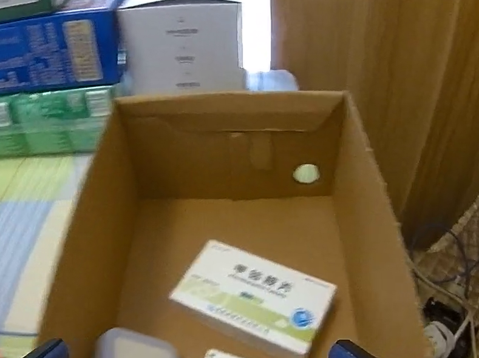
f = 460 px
### How long is the green-and-white medicine box seen at 269,305, as best you can tell in mm? Digits only.
121

### What is the distance between the camera and the brown cardboard box seen at 181,171 in mm? Digits only.
453

### For the log: distance between the brown cardboard box seen at 181,171 and the green-and-white medicine box seen at 269,305 in mm? Digits only.
168

